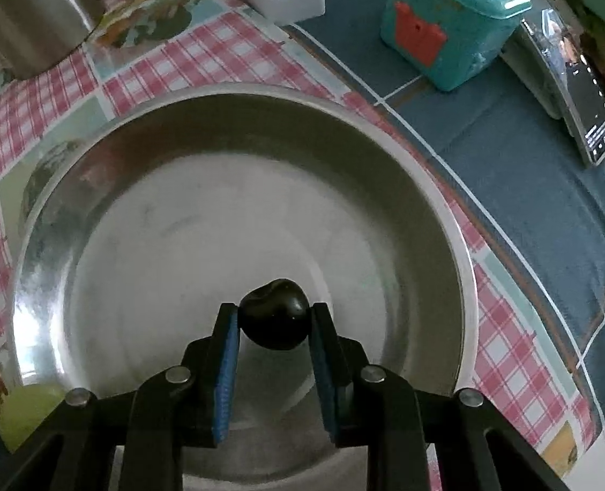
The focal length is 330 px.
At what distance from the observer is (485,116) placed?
18.6 centimetres

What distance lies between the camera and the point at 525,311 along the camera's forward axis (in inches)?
5.95

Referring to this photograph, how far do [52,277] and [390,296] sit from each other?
0.179 metres

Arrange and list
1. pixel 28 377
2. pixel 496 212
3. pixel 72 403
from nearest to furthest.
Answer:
1. pixel 72 403
2. pixel 28 377
3. pixel 496 212

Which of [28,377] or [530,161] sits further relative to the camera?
[530,161]

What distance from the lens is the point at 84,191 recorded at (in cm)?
14.9

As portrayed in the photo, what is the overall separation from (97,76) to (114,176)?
112mm

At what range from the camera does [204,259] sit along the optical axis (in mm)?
161

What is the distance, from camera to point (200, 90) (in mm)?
149

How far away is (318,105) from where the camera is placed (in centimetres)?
14.5

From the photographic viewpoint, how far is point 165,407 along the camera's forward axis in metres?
0.063

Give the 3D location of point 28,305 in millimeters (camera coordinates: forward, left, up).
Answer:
(128, 144, -35)

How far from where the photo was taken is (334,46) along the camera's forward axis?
19.7 cm

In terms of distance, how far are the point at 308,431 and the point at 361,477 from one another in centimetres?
3.5

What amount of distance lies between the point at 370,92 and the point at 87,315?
0.213 metres

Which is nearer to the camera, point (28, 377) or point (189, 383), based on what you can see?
point (189, 383)

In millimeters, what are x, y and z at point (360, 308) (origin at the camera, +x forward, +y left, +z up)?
(154, -28, -30)
